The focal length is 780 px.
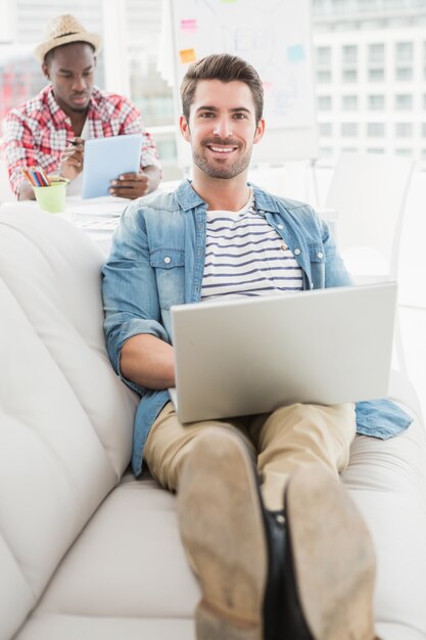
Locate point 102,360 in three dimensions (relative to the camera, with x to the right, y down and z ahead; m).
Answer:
(-0.23, 0.08, 1.60)

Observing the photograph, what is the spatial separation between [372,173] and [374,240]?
267 millimetres

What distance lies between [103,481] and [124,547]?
0.20 m

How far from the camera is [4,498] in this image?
1.14 metres

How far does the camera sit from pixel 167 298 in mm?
1738

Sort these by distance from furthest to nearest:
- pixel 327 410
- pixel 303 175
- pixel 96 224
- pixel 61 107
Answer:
pixel 303 175 > pixel 61 107 > pixel 96 224 > pixel 327 410

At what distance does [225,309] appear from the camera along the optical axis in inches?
48.6

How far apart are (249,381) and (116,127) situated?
89.7 inches

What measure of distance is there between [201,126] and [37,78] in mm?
2952

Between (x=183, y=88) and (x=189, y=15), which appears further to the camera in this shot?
(x=189, y=15)

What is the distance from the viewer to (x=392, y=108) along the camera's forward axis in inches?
177

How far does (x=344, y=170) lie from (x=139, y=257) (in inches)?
66.4

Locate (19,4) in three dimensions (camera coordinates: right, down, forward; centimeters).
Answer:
(-110, -179, 445)

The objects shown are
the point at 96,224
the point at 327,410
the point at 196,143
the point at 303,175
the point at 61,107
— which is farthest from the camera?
the point at 303,175

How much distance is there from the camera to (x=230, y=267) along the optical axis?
1782 millimetres

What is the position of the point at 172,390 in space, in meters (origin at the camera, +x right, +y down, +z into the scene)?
(-0.08, 0.14, 1.55)

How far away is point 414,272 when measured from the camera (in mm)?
4273

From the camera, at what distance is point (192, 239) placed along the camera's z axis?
1789mm

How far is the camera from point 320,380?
1.36 m

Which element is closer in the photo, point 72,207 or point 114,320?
point 114,320

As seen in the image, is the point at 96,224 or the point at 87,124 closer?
the point at 96,224

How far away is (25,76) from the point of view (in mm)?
4453

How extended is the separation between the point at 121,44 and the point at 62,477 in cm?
380
